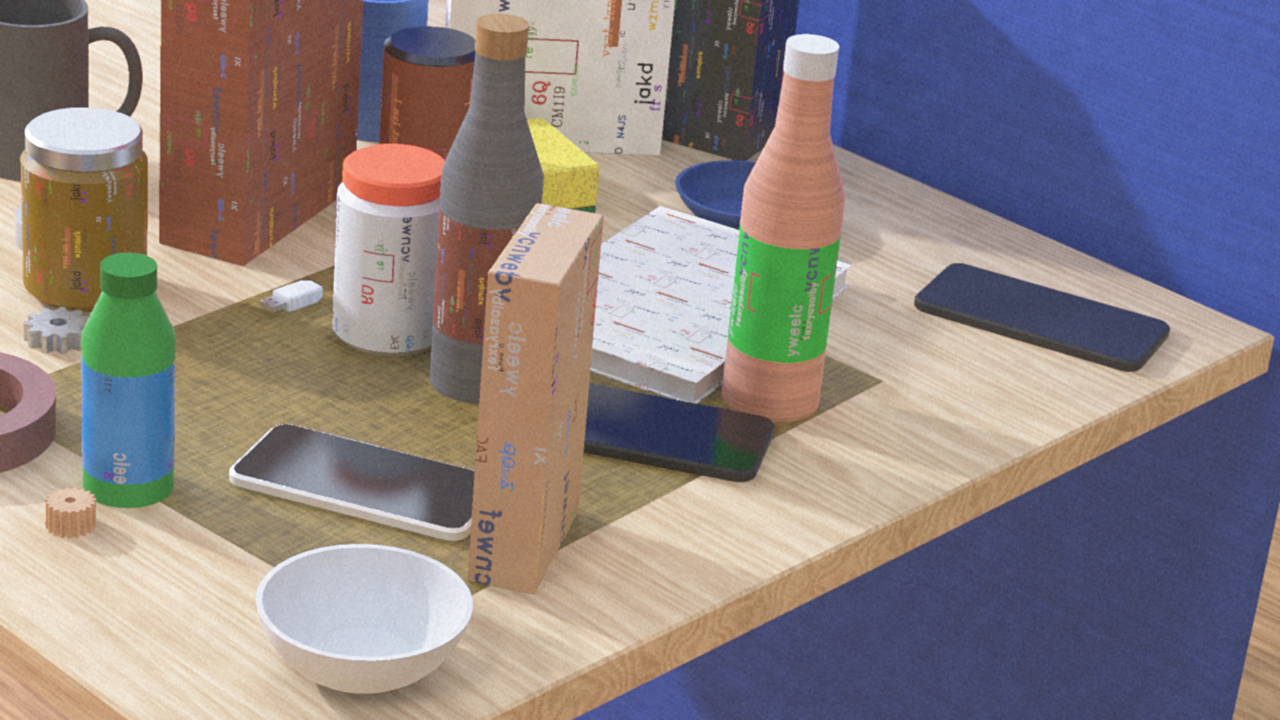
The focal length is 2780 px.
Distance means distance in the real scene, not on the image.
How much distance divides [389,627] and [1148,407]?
567mm

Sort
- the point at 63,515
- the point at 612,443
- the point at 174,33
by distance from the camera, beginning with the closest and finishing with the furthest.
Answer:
the point at 63,515 → the point at 612,443 → the point at 174,33

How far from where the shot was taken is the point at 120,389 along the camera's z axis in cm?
149.0

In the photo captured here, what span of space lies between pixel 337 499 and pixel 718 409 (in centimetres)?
25.6

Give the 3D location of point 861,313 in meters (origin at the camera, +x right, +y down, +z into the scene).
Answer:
(0.145, -0.030, 1.823)

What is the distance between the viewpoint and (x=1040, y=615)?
6.853 ft

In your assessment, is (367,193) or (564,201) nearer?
(367,193)

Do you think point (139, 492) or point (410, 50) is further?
point (410, 50)

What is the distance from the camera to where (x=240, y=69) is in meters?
1.746

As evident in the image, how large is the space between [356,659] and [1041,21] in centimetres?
81.9

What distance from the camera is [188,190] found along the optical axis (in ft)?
5.901

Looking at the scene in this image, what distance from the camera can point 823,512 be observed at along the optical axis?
1.586 m

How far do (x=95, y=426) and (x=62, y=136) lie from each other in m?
0.262

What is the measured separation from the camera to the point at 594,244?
1467mm

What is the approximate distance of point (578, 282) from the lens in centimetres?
144.3

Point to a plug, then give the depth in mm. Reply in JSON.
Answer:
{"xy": [293, 297], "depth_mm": 1750}

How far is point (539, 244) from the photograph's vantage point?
1437 millimetres

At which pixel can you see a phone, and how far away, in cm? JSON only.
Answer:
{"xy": [675, 434], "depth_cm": 163.6}

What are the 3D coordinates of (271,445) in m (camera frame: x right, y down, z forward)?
(-0.209, 0.049, 1.583)
